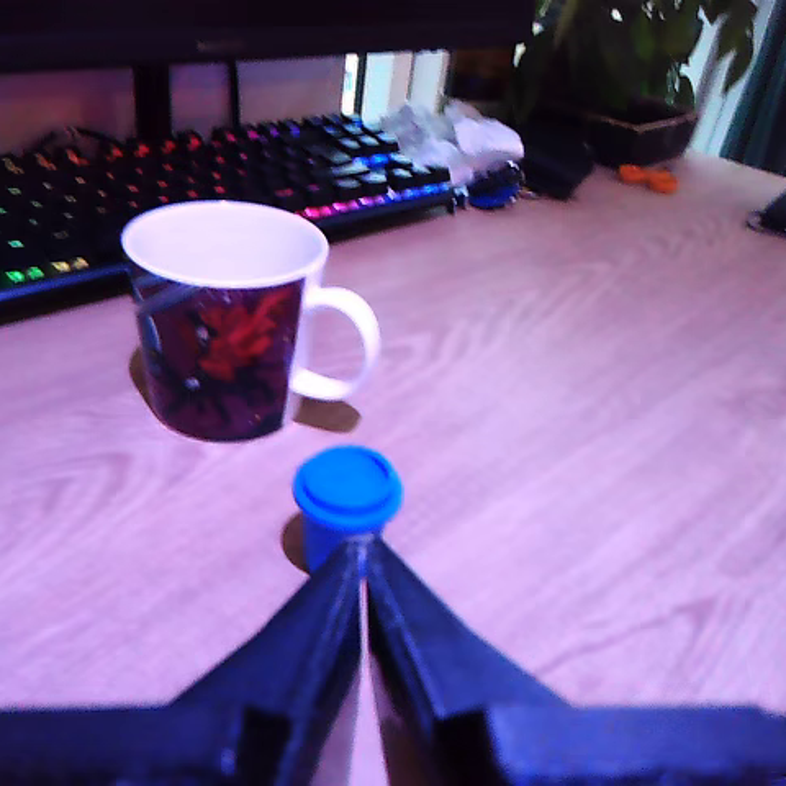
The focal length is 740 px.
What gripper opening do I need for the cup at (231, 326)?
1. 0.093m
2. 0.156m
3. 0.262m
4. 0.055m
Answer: 1
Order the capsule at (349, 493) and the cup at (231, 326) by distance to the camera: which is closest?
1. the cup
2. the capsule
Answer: 2
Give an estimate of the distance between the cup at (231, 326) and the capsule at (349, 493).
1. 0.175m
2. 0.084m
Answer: 2
